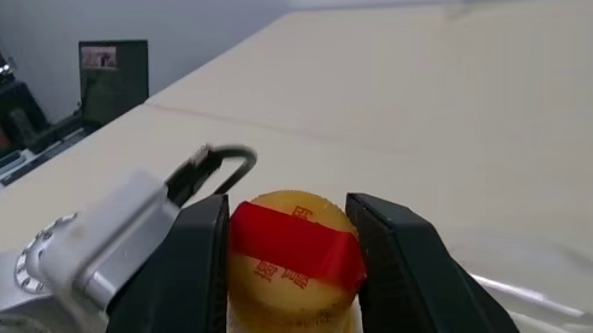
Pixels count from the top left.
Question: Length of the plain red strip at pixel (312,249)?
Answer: My estimate is 26 mm.

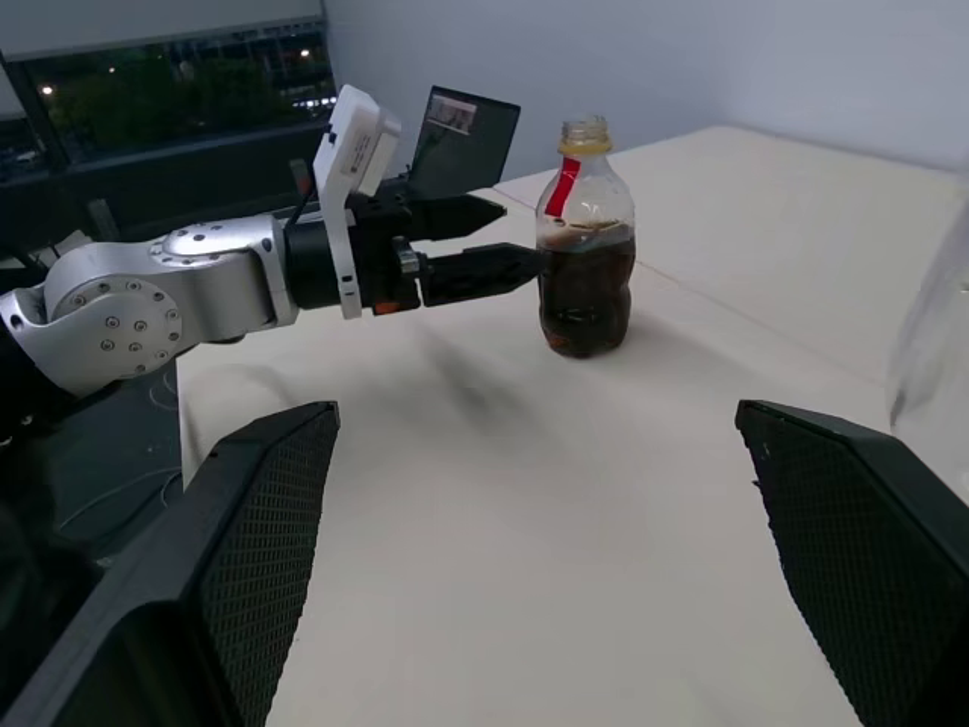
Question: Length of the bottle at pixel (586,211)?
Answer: My estimate is 150 mm.

